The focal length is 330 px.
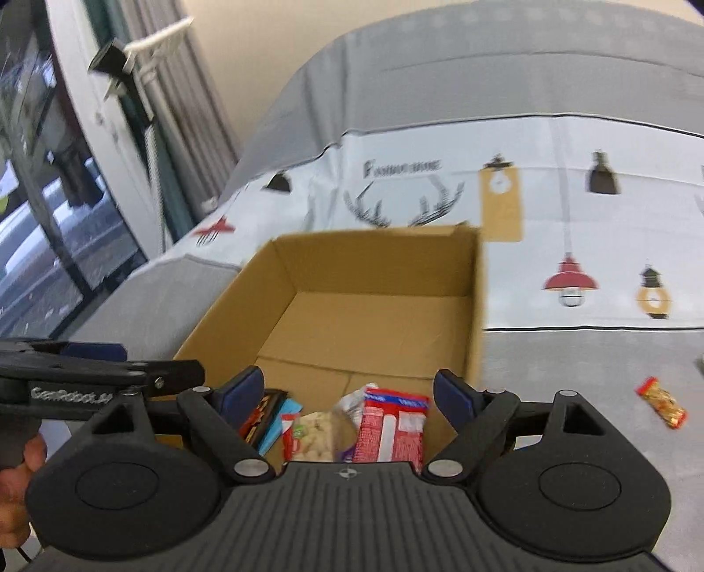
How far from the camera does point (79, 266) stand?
6.071ft

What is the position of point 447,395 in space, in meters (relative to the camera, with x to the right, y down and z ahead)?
(0.037, 0.038, 0.116)

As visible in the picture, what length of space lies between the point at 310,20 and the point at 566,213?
2.426 ft

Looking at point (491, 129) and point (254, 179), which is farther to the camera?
point (254, 179)

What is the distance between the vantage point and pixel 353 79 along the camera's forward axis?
0.52 m

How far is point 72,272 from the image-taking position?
5.926ft

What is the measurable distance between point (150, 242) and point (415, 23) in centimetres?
104.3

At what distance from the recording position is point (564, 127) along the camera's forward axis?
1.205 feet

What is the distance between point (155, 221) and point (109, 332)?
826mm

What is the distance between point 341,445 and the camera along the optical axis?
0.28 m

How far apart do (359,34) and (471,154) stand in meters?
0.35

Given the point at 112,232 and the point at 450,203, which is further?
the point at 112,232

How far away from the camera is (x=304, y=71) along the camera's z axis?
0.57 metres

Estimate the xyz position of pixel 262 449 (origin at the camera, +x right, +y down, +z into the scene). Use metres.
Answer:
(-0.088, 0.156, 0.300)

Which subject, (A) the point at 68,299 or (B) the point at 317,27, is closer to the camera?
(B) the point at 317,27

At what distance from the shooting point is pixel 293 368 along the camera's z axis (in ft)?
1.29

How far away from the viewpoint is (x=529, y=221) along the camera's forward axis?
1.321 feet
